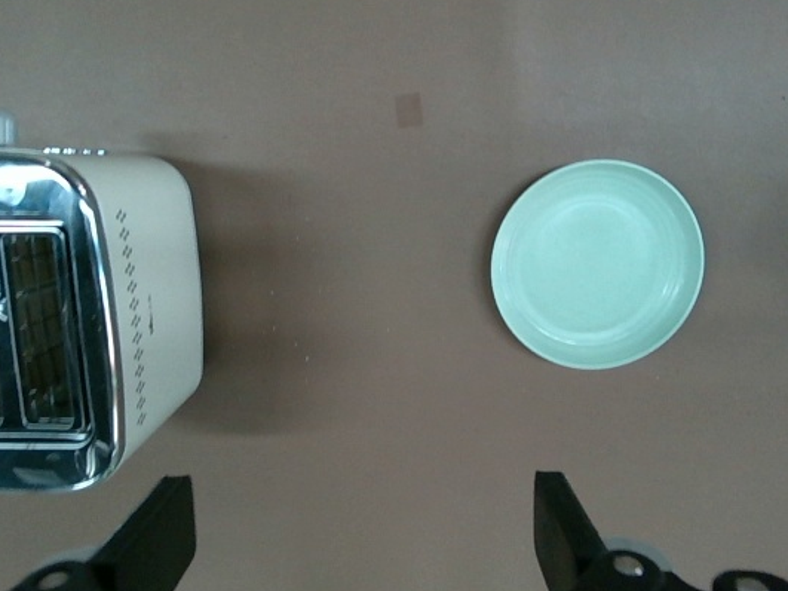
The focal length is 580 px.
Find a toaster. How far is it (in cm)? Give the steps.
Pixel: (64, 281)
Endpoints: (63, 149), (63, 489)
Size in the image = 489 - 149 = 340 px
Physical size ~ 24.7 cm
Distance from the camera = focal length * physical size / size in the image = 580 * 24.7 / 340 = 42.1 cm
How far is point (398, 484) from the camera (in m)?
0.611
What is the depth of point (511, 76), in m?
0.531
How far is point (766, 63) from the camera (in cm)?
52.2
